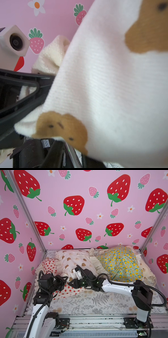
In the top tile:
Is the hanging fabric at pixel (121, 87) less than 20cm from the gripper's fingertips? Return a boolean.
true

